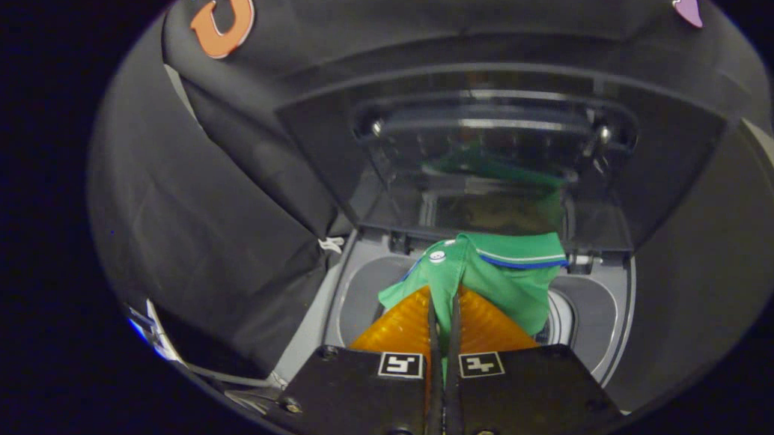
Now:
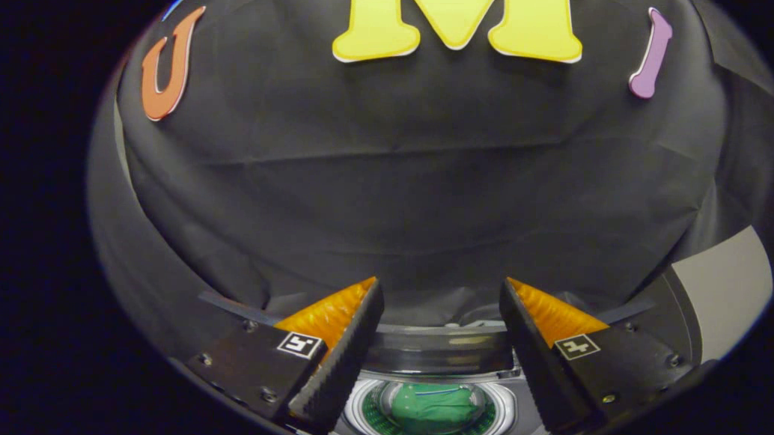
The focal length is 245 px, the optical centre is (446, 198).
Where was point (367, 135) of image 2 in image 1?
[437, 23]
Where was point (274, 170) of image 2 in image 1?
[348, 65]
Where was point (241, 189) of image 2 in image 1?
[315, 90]
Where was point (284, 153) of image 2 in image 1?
[359, 47]
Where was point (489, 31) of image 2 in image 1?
out of view
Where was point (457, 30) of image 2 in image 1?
out of view
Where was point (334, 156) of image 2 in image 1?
[407, 45]
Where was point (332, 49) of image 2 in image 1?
out of view
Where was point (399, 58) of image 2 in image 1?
out of view
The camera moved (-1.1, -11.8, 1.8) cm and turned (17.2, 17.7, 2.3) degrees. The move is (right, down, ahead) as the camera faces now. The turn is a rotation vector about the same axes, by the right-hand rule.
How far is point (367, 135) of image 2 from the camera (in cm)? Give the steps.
Same point in image 1: (437, 23)
Lens distortion: too large to triangulate
Depth ≈ 35.8 cm
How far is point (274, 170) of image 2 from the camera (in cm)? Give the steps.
Same point in image 1: (348, 65)
Lens distortion: too large to triangulate
Depth ≈ 37.9 cm
